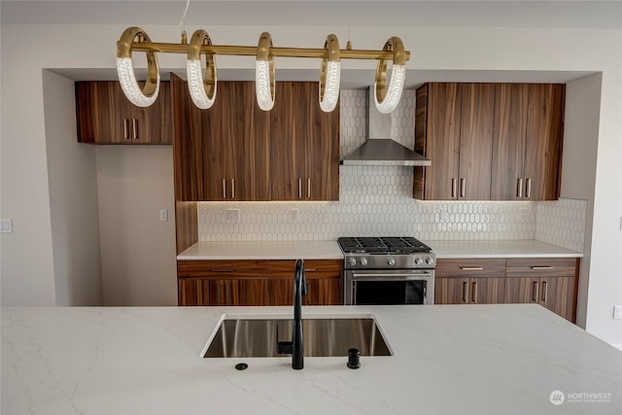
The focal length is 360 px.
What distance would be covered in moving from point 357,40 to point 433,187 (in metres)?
1.52

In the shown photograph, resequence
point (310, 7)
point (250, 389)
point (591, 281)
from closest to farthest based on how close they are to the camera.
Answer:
point (250, 389) → point (310, 7) → point (591, 281)

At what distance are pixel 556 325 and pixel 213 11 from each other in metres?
2.83

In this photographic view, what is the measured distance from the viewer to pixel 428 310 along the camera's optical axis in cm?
185

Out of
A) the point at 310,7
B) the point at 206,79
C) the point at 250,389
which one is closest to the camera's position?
the point at 250,389

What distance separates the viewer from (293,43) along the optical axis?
2.83 metres

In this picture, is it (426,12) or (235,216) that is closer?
(426,12)

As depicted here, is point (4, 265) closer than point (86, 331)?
No

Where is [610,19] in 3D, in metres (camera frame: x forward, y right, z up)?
(2.73, 2.28, 1.43)

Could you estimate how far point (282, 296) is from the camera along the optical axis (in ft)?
10.3

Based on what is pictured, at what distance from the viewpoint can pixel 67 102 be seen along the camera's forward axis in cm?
313

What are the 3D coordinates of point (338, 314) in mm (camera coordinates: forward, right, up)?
(1794, 138, -534)

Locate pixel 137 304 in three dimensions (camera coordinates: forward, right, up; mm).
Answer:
(3781, -1828, -1024)

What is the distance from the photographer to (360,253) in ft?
10.3

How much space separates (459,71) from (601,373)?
2412mm

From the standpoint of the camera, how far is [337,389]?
1180 mm

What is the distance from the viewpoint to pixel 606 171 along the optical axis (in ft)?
9.95

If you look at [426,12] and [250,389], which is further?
[426,12]

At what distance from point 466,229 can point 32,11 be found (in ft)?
13.8

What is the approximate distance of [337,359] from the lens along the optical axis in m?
1.37

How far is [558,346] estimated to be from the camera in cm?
147

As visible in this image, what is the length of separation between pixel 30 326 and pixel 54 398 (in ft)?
2.25

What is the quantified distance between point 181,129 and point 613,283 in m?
4.05
